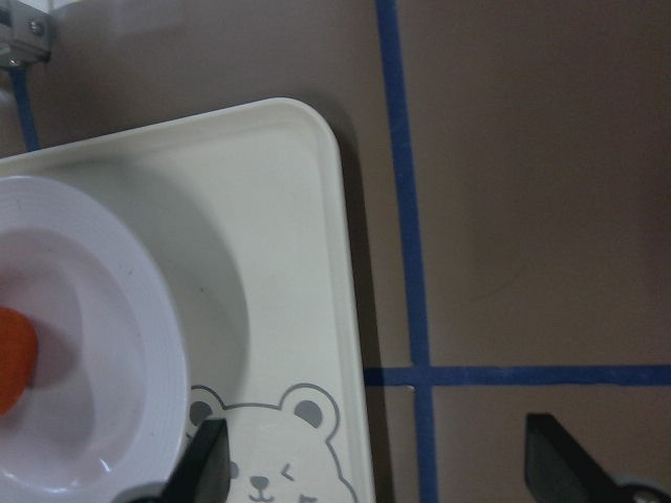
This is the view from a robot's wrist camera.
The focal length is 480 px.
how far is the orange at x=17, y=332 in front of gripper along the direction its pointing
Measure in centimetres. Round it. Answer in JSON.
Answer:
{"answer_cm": 15}
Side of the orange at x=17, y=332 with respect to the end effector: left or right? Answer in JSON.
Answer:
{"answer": "left"}
